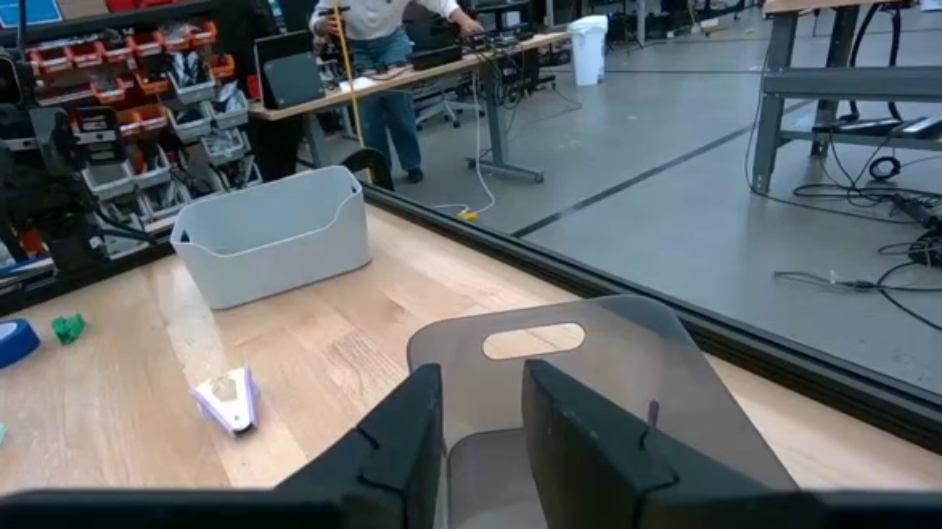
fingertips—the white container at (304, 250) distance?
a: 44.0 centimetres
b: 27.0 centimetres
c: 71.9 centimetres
a

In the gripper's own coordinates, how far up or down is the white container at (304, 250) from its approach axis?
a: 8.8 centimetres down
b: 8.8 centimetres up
a

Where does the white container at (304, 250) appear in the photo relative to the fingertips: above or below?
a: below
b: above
b

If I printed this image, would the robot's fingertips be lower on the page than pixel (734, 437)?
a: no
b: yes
a

